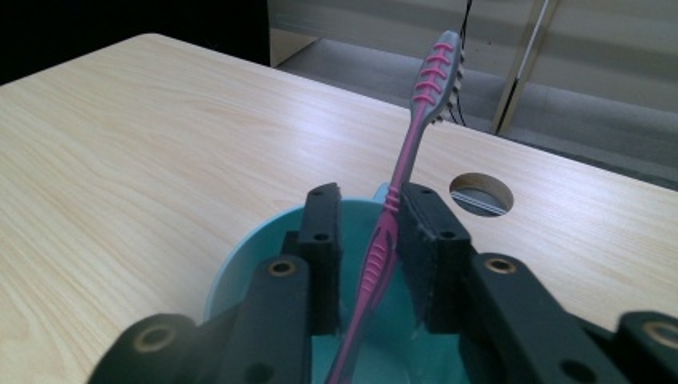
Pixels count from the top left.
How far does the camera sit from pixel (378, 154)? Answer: ~12.6 in
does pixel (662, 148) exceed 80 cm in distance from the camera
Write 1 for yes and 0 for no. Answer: 1
